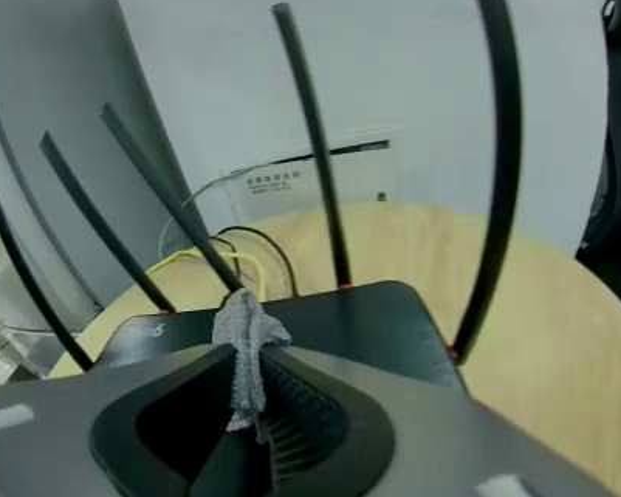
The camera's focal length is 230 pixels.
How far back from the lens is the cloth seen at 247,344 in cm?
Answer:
10.2 cm
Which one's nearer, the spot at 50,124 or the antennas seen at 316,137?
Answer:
the antennas seen at 316,137
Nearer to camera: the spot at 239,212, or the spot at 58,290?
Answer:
the spot at 58,290
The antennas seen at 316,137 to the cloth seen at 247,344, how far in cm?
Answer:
11.5 cm
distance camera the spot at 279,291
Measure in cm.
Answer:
24.2 cm
